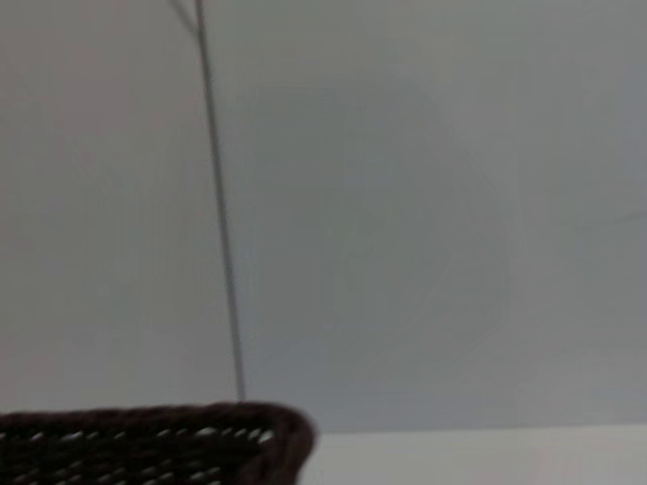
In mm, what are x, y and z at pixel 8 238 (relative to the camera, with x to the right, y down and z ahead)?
(-283, -4, 545)

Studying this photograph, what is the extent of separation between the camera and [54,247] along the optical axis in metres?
0.55

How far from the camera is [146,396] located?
566 mm

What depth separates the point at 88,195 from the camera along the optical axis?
0.53 m

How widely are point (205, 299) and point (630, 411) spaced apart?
14.92 inches

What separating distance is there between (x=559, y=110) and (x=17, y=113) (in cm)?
44.7

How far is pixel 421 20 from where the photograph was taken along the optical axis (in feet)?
1.68

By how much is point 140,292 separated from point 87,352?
0.245 ft

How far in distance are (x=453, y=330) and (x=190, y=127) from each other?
0.29 metres

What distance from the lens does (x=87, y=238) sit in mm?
543

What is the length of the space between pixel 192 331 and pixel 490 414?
27.6 cm

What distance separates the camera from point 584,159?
0.50m

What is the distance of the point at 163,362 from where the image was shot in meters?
0.56

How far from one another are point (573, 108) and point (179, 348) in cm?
39.5

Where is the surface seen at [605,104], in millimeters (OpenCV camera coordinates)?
(219, -111, 493)

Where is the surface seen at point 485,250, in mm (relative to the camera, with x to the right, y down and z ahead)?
(132, 5, 521)

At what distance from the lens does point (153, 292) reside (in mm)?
551

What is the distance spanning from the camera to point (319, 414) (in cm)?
55.8
